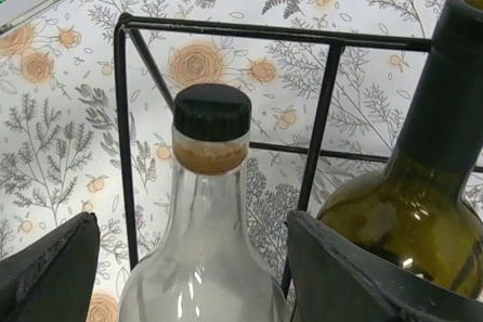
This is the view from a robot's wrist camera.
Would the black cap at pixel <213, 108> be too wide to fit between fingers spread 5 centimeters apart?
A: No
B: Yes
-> A: No
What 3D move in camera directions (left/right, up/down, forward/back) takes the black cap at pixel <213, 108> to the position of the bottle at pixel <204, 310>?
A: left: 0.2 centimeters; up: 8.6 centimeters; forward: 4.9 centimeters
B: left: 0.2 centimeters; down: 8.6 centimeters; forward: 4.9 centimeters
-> B: left: 0.2 centimeters; down: 8.6 centimeters; forward: 4.9 centimeters
